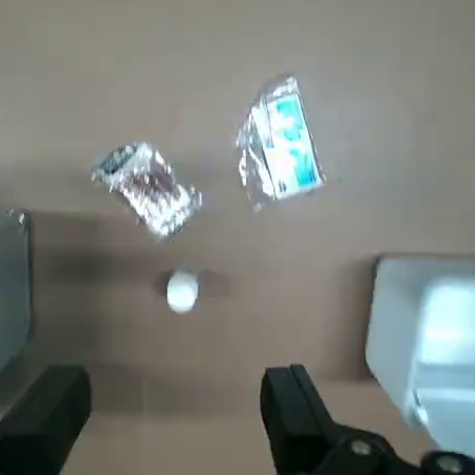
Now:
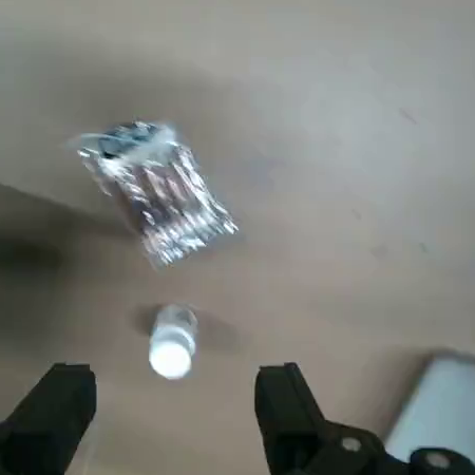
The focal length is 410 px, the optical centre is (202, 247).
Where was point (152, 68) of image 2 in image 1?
[125, 110]
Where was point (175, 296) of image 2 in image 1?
[179, 261]
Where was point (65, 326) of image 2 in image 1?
[107, 305]
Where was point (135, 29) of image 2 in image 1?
[109, 89]
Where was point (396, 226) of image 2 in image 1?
[317, 171]
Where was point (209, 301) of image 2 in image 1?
[204, 259]
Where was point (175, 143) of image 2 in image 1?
[151, 151]
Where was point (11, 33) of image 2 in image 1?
[33, 112]
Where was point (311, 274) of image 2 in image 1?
[270, 221]
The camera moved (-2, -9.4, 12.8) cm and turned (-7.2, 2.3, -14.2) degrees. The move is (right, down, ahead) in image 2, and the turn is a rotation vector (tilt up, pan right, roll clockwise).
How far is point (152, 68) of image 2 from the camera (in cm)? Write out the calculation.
In image 1: (125, 110)
Lens distortion: small
With the camera's turn undone = (125, 110) rotated by (7.2, -2.3, 14.2) degrees = (148, 31)
Shift in y = 31 − 68 = -37 px
Pixels from centre = 31 − 247 = -216 px
Depth = (focal length × move down − pixels from centre × move ahead) ÷ shift = (410 × (-9.4) − (-216) × 12.8) ÷ (-37) = (-3854 − (-2764.8)) ÷ (-37) = -1089.2 ÷ (-37) = 29.4 cm
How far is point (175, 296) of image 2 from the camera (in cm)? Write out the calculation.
In image 1: (179, 261)
Lens distortion: small
With the camera's turn undone = (179, 261) rotated by (7.2, -2.3, 14.2) degrees = (166, 202)
Shift in y = 202 − 296 = -94 px
Pixels from centre = 202 − 247 = -45 px
Depth = (focal length × move down − pixels from centre × move ahead) ÷ shift = (410 × (-9.4) − (-45) × 12.8) ÷ (-94) = (-3854 − (-576)) ÷ (-94) = -3278 ÷ (-94) = 34.9 cm
